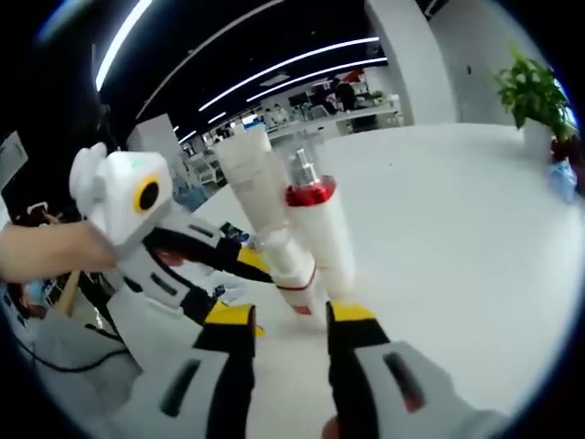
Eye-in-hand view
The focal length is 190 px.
Question: Has the spot at pixel 178,71 got more than 190 inches of space between it and the camera?
A) No
B) Yes
Answer: A)

Question: Has the spot at pixel 279,245 got more than 11 inches of space between it and the camera?
A) Yes
B) No
Answer: B)

Question: Has the spot at pixel 309,94 got more than 65 inches of space between it and the camera?
A) Yes
B) No
Answer: A)

